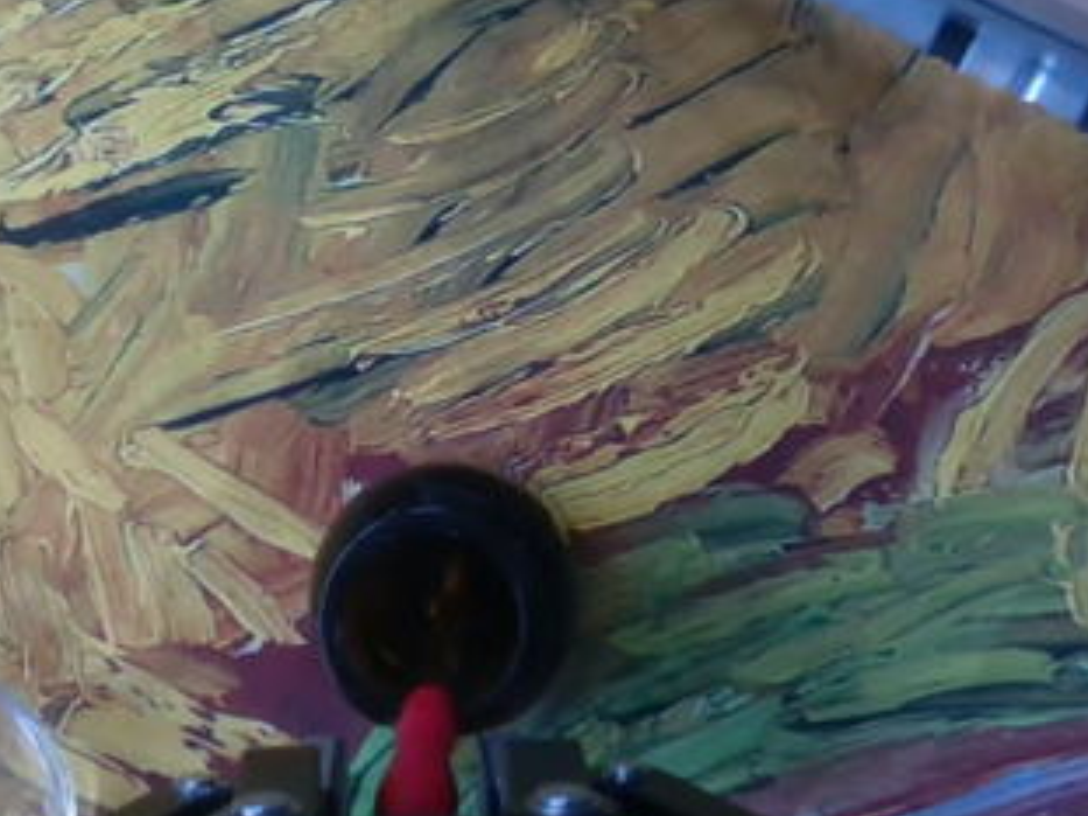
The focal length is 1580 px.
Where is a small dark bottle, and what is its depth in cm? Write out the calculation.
Position in the image: (442, 569)
Edge pixels: (313, 598), (575, 598)
Size in the image = 575 - 313 = 262 px
True size ≈ 5.0 cm
Distance = focal length * true size / size in the image = 1580 * 5.0 / 262 = 30.2 cm
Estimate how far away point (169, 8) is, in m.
0.400
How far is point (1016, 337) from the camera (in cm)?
38.3
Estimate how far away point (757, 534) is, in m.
0.384
